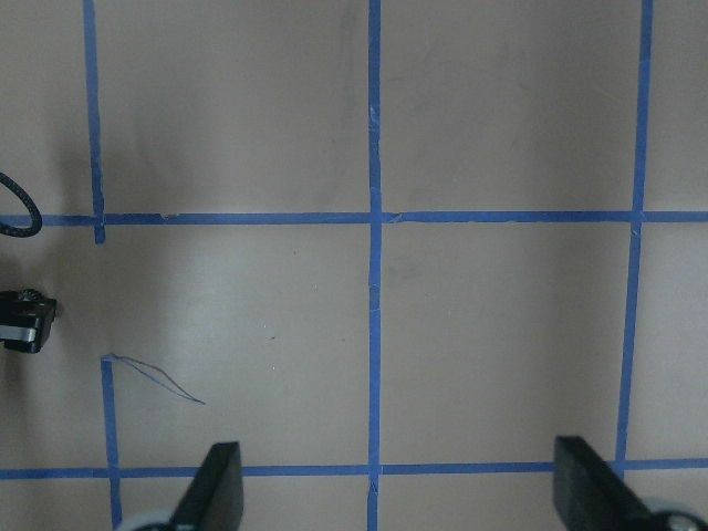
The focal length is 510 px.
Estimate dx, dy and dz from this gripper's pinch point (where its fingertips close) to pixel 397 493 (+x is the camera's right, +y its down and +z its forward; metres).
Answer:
(0.028, 0.164, 0.339)

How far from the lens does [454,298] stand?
0.48 metres

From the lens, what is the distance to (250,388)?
0.48 m

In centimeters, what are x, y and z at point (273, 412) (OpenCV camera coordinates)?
(-7.8, 13.8, 48.6)

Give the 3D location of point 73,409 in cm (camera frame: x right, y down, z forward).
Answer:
(-26.5, 13.5, 48.1)

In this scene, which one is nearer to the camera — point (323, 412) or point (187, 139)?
point (187, 139)

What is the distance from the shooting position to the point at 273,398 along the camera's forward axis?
1.588 ft

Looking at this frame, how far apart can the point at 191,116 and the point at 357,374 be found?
276 millimetres

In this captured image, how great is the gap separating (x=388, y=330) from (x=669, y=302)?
265 mm

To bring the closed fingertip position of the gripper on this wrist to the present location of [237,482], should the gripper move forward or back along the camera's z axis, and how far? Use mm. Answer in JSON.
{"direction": "back", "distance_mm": 19}

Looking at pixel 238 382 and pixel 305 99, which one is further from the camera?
pixel 238 382

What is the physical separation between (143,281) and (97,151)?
0.12 metres

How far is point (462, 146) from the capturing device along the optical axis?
0.46 metres

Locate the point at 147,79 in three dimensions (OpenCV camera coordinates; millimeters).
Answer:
(-181, -162, 445)

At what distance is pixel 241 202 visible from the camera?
46.0 cm

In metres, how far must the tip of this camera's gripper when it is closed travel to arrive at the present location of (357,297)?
0.32

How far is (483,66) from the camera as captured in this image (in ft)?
1.48

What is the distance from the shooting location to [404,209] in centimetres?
46.5

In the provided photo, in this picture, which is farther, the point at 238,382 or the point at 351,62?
the point at 238,382

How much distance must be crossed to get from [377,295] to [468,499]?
0.725 feet

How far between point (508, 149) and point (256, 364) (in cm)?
30.2

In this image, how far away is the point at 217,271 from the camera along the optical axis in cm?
46.7

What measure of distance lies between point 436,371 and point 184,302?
0.24 meters

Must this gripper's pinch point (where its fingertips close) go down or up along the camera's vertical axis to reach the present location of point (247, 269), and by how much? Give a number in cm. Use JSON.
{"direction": "up", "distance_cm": 5.4}

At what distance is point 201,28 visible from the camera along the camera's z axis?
0.44 meters
